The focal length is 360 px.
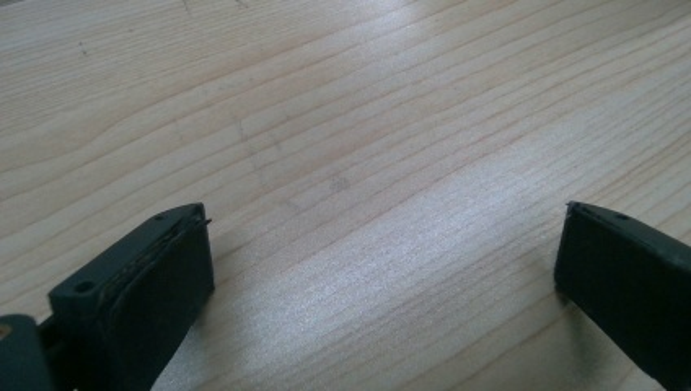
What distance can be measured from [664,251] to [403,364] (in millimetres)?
58

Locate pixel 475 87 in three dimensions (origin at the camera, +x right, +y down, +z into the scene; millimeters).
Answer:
(46, -39, 126)

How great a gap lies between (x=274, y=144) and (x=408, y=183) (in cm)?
4.5

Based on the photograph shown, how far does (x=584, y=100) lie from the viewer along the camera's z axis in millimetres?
123

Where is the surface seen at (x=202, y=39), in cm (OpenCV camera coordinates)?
(-5.6, -6.1, 13.8)

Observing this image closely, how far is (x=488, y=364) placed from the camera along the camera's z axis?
87mm

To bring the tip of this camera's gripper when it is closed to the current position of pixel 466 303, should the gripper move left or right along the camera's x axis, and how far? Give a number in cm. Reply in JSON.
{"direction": "right", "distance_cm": 2.2}

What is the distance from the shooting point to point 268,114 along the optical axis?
12.2cm

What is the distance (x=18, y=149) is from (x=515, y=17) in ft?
0.618

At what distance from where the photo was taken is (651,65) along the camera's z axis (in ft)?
0.427

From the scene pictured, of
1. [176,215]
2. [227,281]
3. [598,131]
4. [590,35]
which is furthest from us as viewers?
[590,35]

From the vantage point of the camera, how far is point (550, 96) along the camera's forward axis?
124mm

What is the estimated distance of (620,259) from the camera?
0.227ft

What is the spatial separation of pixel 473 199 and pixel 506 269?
0.022 m

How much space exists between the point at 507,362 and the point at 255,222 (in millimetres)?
77

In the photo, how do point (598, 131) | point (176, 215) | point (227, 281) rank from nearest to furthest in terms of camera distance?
1. point (176, 215)
2. point (227, 281)
3. point (598, 131)

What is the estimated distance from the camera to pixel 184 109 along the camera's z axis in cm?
12.3

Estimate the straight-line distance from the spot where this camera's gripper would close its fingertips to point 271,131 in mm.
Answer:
45

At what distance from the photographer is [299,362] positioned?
3.44 inches

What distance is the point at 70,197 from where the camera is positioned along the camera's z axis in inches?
4.27

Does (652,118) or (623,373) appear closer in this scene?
(623,373)

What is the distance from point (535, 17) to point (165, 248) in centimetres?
15.8

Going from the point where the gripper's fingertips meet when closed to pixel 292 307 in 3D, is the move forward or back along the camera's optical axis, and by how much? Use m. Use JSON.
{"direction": "back", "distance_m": 0.020}

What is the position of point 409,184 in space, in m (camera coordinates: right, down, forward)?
(0.020, -0.003, 0.109)

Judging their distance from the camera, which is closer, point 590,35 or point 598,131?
point 598,131

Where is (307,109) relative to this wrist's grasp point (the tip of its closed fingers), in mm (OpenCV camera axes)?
(-23, -37, 9)

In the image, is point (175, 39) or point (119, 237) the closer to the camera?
point (119, 237)
